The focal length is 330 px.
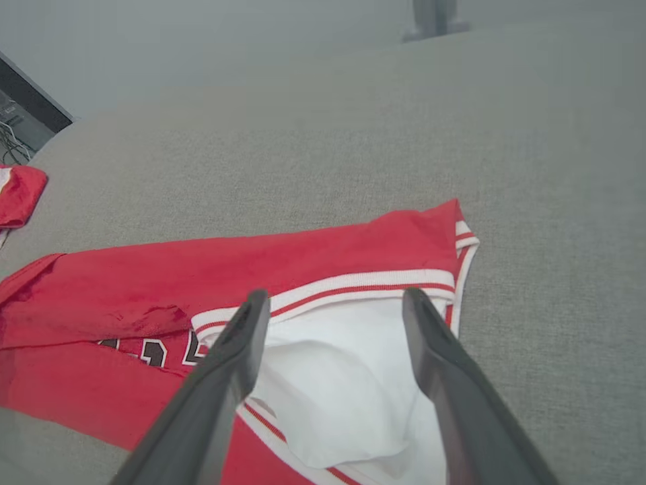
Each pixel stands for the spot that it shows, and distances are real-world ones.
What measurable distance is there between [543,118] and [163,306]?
0.306 metres

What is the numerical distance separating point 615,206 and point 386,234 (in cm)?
13.2

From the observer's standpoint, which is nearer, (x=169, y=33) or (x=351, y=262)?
(x=351, y=262)

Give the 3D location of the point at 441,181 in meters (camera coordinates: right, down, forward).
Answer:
(0.082, -0.042, 0.230)

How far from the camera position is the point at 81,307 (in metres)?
0.275

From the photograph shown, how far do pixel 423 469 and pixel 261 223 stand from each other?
0.198 meters

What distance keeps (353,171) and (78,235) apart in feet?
1.011

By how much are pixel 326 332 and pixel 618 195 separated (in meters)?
0.188

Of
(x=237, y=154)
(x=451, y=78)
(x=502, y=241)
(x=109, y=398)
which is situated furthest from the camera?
(x=237, y=154)

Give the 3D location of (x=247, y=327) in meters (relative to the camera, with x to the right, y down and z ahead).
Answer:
(-0.020, 0.022, 0.084)

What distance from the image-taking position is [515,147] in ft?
0.747

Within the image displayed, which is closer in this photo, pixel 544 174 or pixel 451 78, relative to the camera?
pixel 544 174

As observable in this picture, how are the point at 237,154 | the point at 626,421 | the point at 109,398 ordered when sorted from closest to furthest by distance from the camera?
1. the point at 626,421
2. the point at 109,398
3. the point at 237,154

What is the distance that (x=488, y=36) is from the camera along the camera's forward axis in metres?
0.313

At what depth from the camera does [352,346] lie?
0.596ft

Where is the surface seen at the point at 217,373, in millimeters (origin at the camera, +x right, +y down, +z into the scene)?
(-23, 29, 71)

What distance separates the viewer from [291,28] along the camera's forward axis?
2.118 ft

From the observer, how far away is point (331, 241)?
0.222m

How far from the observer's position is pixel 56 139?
58.7 cm

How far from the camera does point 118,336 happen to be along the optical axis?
0.259 m

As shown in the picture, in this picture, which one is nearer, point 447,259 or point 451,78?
point 447,259

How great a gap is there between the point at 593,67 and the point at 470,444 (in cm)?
31.2

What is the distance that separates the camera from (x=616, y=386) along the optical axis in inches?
5.61
